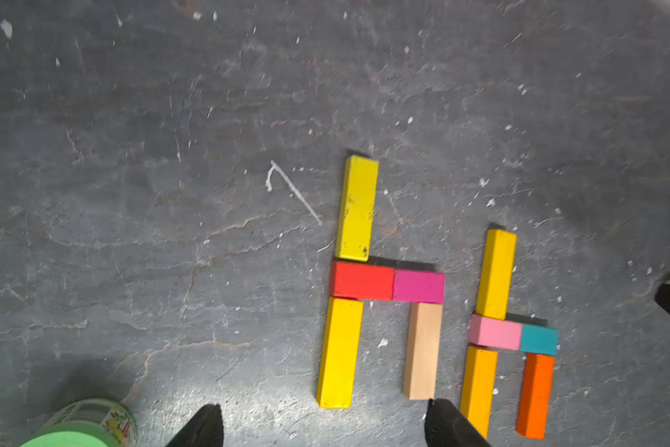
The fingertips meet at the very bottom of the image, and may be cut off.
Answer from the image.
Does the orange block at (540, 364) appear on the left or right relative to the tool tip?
right
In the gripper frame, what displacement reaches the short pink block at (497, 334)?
right: 185 millimeters, down: 144 millimeters and forward: 200 millimeters
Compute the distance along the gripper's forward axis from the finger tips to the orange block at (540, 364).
204 millimeters
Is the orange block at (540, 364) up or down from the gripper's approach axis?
down
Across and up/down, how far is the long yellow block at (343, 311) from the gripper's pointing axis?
right: 16 millimeters and down: 87 millimeters
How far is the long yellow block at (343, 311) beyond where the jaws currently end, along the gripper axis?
164 millimeters
